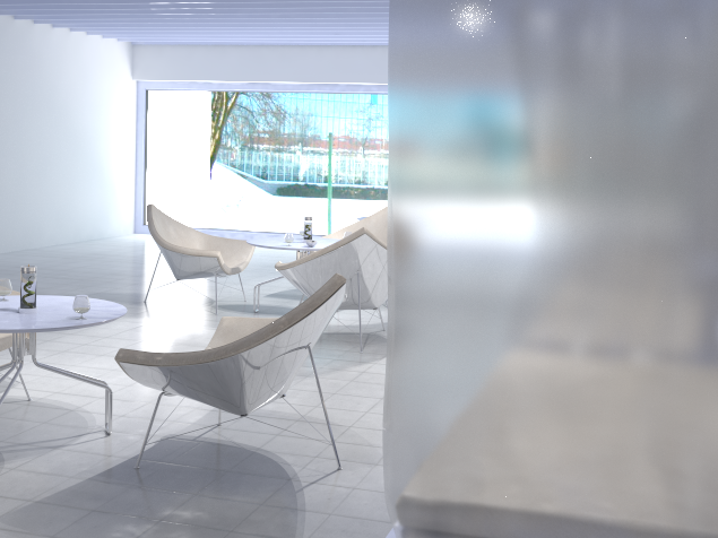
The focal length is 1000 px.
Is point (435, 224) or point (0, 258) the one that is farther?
point (0, 258)

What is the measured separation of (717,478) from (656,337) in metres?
0.32

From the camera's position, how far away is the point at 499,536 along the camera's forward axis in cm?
229

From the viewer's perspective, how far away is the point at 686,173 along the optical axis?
2090 mm

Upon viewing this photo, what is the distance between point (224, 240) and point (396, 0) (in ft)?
19.3

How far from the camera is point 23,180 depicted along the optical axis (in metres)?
10.8

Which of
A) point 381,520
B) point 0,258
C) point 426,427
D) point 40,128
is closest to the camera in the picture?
point 426,427

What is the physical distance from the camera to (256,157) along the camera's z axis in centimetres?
1436

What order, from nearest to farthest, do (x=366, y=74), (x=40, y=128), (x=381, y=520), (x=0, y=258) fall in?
1. (x=381, y=520)
2. (x=0, y=258)
3. (x=40, y=128)
4. (x=366, y=74)

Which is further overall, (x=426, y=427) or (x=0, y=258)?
(x=0, y=258)

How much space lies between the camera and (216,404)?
3.80 m

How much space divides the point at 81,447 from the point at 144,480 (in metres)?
0.50

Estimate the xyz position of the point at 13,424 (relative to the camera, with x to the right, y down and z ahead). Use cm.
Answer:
(-149, 67, 438)

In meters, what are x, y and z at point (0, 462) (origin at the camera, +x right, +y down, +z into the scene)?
(-1.36, 0.74, 3.87)

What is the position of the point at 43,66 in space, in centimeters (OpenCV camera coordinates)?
(-349, -224, 1098)

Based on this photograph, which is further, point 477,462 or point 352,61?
point 352,61

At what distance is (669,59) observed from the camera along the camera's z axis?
207cm

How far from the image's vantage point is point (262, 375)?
3761 mm

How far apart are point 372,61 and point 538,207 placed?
32.8 ft

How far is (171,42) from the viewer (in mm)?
12583

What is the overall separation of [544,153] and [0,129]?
9244 mm

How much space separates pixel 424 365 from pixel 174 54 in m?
11.0

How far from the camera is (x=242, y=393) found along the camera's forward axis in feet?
12.3
